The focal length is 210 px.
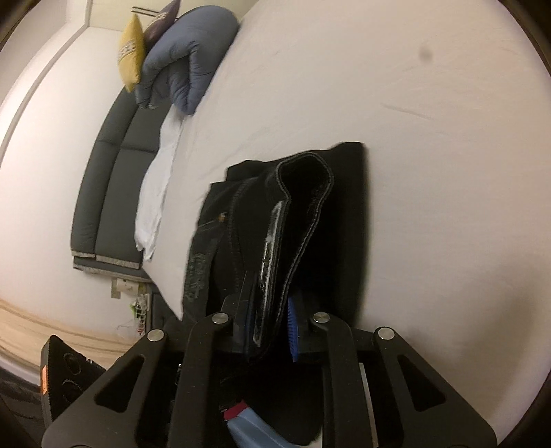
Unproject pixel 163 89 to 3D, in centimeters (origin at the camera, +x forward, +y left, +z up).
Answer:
(94.0, 63.3, 80.4)

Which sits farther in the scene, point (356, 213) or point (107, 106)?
point (107, 106)

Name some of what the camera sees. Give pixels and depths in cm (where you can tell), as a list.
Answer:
- dark padded headboard (110, 186): 143.7 cm
- pants (303, 213)
- bed (430, 137)

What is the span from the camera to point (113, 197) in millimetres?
1450

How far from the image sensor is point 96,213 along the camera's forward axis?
4.454 feet

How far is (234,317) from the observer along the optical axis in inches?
3.29

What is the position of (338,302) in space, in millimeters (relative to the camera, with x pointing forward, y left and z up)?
(138, -46, -52)

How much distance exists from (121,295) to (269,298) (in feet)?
6.827

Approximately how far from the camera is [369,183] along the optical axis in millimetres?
143

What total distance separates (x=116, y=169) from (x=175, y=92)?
3.330ft

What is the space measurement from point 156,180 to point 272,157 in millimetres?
1257

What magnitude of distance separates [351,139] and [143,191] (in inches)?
58.00

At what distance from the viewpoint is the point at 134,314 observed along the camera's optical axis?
5.050 ft

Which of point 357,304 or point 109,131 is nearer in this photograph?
point 357,304

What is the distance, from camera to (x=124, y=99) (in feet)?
4.820

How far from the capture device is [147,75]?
2.636ft

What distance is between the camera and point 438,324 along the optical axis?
8.5cm

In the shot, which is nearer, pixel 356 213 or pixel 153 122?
pixel 356 213
